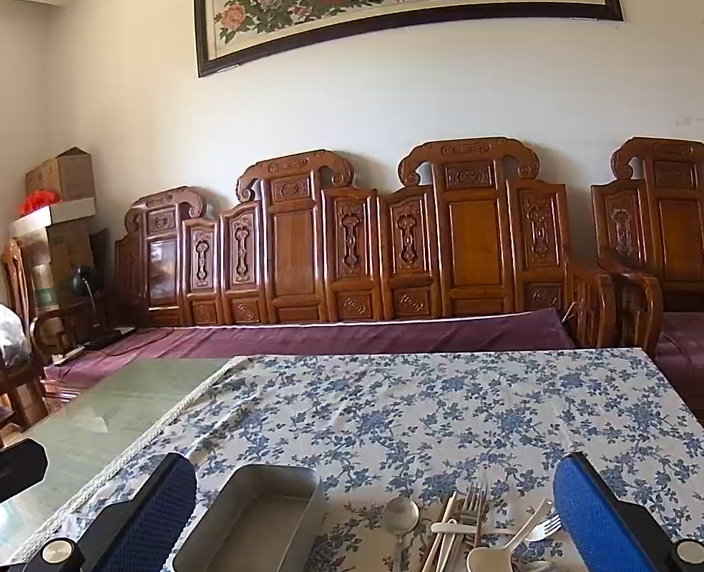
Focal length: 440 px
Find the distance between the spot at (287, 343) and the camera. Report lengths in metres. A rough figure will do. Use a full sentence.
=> In this image, the depth of the spot at (287, 343) is roughly 1.49 m.
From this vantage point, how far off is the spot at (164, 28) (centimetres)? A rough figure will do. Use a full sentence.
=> The depth of the spot at (164, 28) is 180 cm.
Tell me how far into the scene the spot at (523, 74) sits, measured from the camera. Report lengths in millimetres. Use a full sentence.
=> In camera coordinates, the spot at (523, 74) has a depth of 1433 mm.
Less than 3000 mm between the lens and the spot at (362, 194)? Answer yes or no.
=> yes
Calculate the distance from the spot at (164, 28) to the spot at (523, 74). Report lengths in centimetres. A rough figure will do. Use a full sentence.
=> The distance from the spot at (164, 28) to the spot at (523, 74) is 168 cm.
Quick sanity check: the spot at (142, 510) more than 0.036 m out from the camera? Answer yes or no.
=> yes
